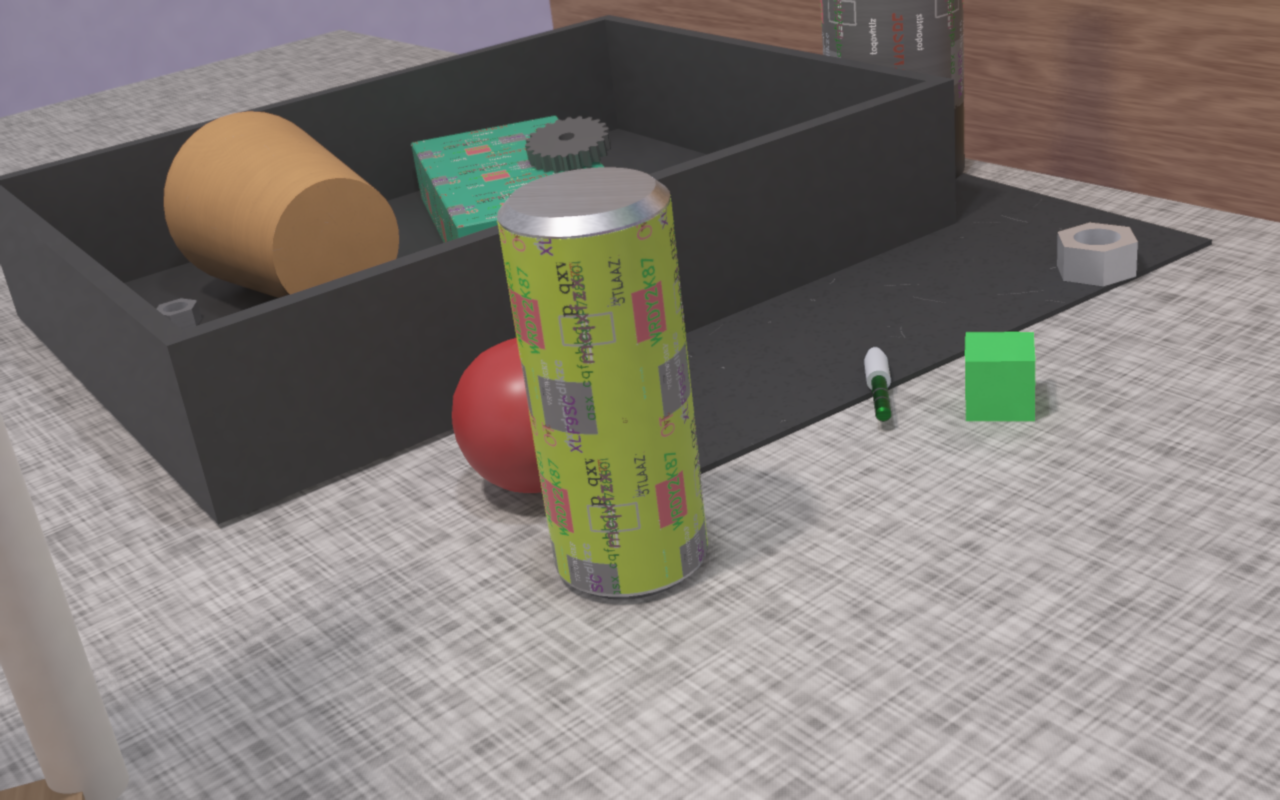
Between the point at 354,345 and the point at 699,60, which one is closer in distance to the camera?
the point at 354,345

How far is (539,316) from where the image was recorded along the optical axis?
1.408ft

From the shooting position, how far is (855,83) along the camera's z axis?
74.7 centimetres

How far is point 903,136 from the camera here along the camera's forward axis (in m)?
0.694

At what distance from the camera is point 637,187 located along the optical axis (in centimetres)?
43.1

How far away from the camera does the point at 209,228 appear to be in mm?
691

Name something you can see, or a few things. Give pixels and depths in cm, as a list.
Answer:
- plug (878, 382): 57.0 cm
- cup (273, 207): 65.2 cm

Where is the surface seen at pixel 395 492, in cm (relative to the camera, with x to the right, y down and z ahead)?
(-9.5, 3.6, 55.6)

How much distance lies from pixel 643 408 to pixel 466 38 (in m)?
3.611

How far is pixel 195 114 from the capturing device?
1141 millimetres

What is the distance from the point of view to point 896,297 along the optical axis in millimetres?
661

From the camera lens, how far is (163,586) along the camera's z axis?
51.4 centimetres

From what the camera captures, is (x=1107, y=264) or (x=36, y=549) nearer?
(x=36, y=549)

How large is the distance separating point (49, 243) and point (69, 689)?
0.298m

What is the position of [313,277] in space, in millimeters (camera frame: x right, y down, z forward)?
(-152, -57, 665)

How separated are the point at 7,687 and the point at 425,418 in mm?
187

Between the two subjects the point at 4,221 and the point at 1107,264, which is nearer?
the point at 1107,264

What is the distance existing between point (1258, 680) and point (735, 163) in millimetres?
326
